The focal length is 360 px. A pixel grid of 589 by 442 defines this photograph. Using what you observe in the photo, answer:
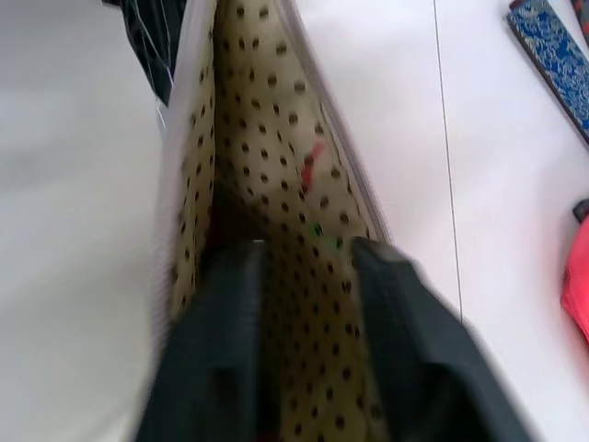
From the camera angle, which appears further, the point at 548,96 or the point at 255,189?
the point at 548,96

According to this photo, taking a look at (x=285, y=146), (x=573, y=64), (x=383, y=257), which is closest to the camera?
(x=383, y=257)

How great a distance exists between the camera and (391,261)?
8.1 cm

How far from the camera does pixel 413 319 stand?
0.065m

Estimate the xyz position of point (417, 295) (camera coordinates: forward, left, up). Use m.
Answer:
(0.071, -0.025, -0.014)

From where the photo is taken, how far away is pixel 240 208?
0.143 metres

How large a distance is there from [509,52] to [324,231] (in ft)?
1.474

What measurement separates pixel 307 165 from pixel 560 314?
315 millimetres

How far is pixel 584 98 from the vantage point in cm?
42.7

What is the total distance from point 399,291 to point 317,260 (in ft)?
0.170

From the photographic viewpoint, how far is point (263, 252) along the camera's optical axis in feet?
0.281

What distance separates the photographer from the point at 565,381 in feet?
0.928

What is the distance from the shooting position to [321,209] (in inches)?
4.50

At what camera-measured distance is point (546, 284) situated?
1.022 feet

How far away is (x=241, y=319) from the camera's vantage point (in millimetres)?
64

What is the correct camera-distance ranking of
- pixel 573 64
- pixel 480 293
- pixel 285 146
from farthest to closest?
1. pixel 573 64
2. pixel 480 293
3. pixel 285 146

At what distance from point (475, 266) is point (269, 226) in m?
0.219

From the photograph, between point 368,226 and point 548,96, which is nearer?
point 368,226

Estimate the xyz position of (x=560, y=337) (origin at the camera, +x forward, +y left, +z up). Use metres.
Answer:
(0.297, -0.225, -0.096)

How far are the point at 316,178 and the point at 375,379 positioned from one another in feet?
0.196

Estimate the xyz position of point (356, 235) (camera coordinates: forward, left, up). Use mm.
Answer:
(107, -20, -4)

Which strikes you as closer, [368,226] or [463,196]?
[368,226]

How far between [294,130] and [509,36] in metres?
0.470
